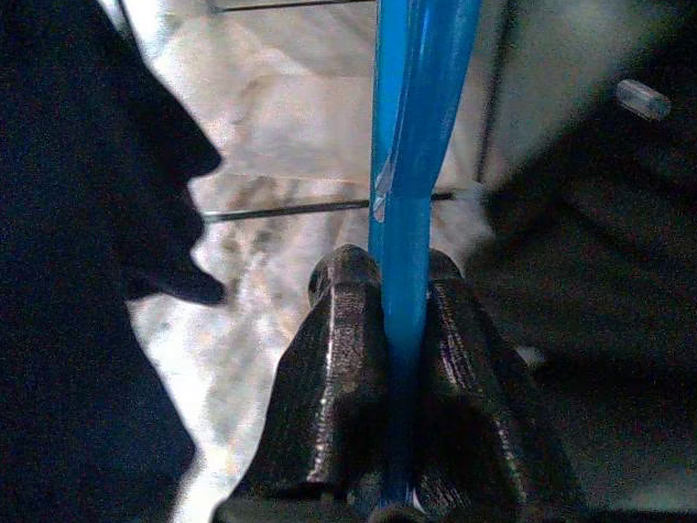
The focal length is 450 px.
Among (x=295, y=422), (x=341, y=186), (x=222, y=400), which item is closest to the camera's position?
(x=295, y=422)

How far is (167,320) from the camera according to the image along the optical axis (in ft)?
2.692

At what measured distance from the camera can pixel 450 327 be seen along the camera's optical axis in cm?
6.6

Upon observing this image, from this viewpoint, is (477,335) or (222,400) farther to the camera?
(222,400)

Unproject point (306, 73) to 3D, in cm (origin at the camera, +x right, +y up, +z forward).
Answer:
(-10.0, 44.9, 106.8)

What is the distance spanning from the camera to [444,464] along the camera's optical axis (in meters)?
0.062

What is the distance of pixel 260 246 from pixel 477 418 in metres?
0.848

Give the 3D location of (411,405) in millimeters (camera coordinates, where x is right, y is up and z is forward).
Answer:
(9, -22, 68)

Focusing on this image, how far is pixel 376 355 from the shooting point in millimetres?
63

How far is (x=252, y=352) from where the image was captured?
793mm

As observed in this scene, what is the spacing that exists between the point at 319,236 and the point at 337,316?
0.826 m

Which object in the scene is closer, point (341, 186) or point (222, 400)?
point (222, 400)

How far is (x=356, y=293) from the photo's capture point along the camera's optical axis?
0.234 feet

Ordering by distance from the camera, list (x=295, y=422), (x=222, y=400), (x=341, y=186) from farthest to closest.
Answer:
(x=341, y=186)
(x=222, y=400)
(x=295, y=422)

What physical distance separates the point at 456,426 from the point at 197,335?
809mm

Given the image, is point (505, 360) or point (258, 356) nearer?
point (505, 360)

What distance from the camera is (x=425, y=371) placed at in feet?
0.212

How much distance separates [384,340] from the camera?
67 mm

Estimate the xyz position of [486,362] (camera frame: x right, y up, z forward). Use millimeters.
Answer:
(19, -14, 61)

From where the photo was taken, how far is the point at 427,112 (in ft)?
0.189

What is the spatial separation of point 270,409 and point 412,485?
26 millimetres
